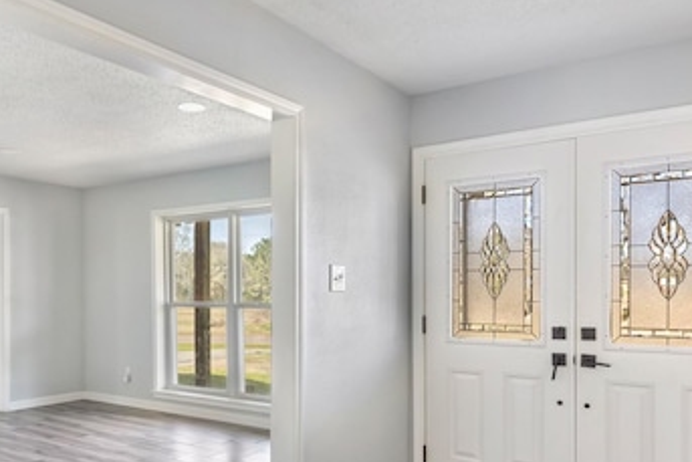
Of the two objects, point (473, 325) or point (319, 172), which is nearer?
point (319, 172)

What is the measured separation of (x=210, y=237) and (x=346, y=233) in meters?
3.52

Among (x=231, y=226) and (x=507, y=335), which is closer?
(x=507, y=335)

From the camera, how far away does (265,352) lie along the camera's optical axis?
622 centimetres

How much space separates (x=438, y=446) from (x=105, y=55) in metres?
2.94

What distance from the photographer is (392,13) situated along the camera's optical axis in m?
2.96

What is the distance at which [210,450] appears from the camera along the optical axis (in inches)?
192

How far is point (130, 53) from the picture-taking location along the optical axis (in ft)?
7.10

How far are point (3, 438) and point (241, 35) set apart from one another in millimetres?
4336

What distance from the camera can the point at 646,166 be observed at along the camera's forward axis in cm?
346

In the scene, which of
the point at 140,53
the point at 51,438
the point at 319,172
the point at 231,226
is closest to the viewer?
the point at 140,53

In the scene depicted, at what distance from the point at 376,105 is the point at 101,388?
5.07 meters

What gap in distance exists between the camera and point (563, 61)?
3.65 m

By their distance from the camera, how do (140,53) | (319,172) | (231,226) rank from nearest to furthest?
1. (140,53)
2. (319,172)
3. (231,226)

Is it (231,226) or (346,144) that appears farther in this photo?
(231,226)

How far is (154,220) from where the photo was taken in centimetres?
672

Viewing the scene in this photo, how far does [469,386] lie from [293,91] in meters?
2.01

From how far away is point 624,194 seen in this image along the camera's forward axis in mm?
3508

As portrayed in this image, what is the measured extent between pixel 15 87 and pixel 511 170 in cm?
298

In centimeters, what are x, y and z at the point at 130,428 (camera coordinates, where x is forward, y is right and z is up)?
(556, -202, -184)

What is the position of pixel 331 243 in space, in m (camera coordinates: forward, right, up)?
(3.26, -0.08, -0.07)

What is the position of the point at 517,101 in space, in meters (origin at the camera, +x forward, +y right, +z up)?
(3.81, 0.95, 0.71)

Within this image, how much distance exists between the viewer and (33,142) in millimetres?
5022
